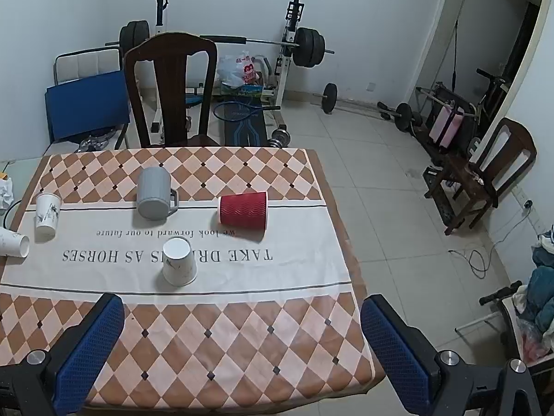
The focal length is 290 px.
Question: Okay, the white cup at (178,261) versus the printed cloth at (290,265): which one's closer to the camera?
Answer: white cup

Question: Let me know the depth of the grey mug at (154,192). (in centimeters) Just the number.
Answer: 61.4

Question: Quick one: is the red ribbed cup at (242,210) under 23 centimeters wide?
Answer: yes

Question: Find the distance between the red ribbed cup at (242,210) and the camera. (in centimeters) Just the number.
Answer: 61.9

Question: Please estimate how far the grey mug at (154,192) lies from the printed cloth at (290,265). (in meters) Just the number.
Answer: 0.340

